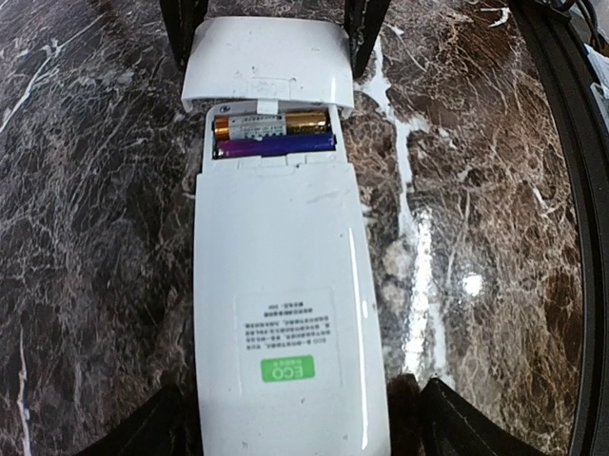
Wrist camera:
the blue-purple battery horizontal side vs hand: Left
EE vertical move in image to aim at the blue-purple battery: Up
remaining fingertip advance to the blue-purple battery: 5.0 cm
